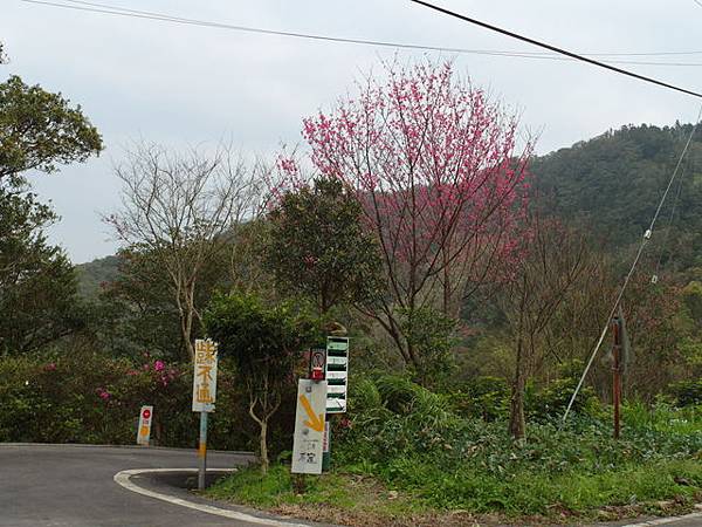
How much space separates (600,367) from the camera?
63.7ft

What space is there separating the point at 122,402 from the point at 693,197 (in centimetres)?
2830

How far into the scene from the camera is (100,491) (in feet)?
27.3

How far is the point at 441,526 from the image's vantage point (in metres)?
6.43

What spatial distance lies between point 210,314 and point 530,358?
1036 centimetres

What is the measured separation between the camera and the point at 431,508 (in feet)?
22.7

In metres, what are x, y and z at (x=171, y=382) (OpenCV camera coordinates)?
(-4.16, 2.75, 15.82)

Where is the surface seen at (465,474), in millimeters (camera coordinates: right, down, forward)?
(1283, 2376, 7684)

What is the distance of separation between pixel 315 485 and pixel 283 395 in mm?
2132

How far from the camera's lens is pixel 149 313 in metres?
26.3

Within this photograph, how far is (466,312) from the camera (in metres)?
21.7

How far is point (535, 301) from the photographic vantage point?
1722cm

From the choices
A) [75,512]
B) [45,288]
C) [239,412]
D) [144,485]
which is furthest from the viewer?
[45,288]

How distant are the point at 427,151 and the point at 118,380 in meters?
8.71

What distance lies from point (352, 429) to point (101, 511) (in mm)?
3788

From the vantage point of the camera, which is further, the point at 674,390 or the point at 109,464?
the point at 674,390

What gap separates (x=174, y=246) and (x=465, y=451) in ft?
51.8

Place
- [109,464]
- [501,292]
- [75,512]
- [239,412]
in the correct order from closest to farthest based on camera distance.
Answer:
[75,512], [109,464], [239,412], [501,292]

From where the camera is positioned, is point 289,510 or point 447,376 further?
point 447,376

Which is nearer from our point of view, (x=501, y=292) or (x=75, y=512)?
(x=75, y=512)

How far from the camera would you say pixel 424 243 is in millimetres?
13977

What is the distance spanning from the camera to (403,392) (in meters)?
10.9

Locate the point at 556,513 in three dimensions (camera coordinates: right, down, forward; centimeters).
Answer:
(208, 254, 693)
